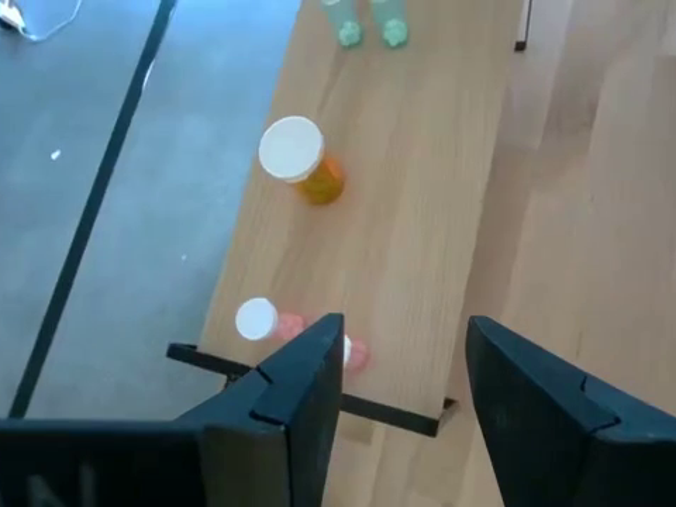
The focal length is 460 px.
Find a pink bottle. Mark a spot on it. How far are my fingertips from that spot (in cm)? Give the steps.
Where the fingertips would meet: at (407, 337), depth ≈ 11.0 cm
Pink bottle: at (264, 324), depth ≈ 28.4 cm
Forward = object depth − fingertip depth = 28.4 − 11.0 = 17.4 cm
Right of the fingertips ≈ -7.3 cm
Down from the fingertips ≈ 2.2 cm
Straight-line distance = √(forward² + right² + down²) = √(17.4² + (-7.3)² + 2.2²) = 19.0 cm
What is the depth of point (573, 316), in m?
0.434
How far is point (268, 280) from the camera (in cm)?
35.6
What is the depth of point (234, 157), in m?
1.473
